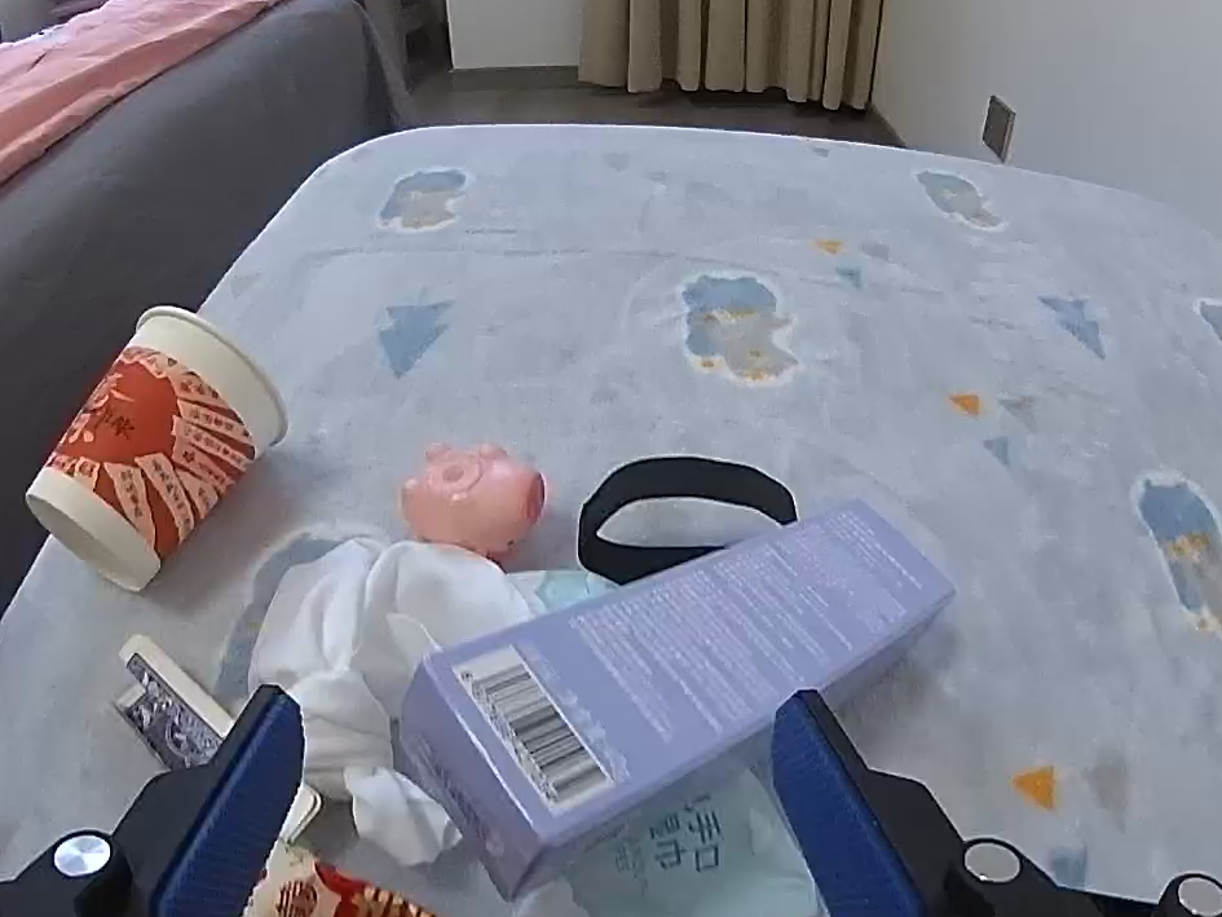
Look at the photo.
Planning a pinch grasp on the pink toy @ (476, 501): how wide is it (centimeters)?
4.3 cm

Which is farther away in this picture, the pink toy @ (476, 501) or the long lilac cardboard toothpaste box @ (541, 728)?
The pink toy

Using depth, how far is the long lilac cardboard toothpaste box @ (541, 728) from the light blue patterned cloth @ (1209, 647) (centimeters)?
25.6 cm

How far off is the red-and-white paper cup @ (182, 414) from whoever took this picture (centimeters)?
24.1 cm

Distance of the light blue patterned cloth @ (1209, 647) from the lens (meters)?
0.211 m

